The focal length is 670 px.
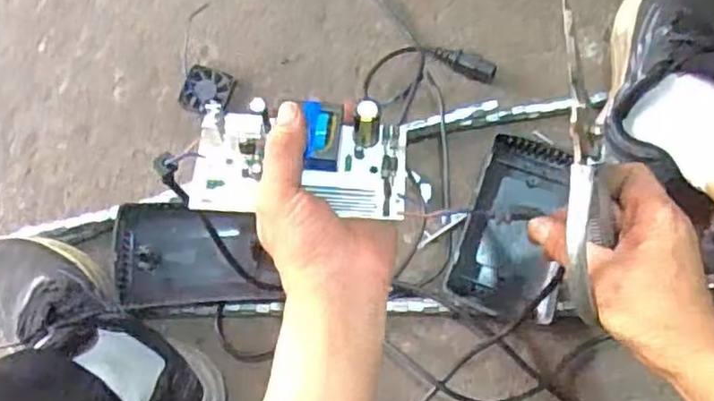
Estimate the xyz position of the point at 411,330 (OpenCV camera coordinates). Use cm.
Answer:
(5.3, 12.6, 65.2)

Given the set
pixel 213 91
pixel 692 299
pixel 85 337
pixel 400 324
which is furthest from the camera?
pixel 213 91

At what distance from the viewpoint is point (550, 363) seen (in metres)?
0.632

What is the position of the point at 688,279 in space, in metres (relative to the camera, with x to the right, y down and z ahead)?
(0.185, 0.044, 0.375)

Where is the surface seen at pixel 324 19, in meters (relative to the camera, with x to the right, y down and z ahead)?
(-0.036, -0.203, 0.752)

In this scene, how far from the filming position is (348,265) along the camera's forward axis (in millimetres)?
386

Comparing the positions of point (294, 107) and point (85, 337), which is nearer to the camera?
point (294, 107)

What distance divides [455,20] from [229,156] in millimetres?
391

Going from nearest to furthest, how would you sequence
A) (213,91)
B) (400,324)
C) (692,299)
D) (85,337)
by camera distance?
1. (692,299)
2. (85,337)
3. (400,324)
4. (213,91)

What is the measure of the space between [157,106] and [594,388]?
52.4 centimetres

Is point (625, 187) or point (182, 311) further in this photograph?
point (182, 311)

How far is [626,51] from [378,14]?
0.264 meters

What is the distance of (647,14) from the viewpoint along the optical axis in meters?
0.648

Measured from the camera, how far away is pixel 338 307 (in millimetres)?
379

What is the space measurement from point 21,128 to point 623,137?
0.614 metres

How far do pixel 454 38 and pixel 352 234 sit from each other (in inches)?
16.08

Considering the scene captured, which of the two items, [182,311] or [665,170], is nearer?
[665,170]

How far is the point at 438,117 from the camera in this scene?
68.0cm

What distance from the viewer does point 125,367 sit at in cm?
55.3

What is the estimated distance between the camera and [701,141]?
1.843 ft

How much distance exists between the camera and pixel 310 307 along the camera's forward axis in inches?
14.84

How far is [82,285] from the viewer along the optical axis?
0.598 metres

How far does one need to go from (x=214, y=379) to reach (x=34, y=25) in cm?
45.5
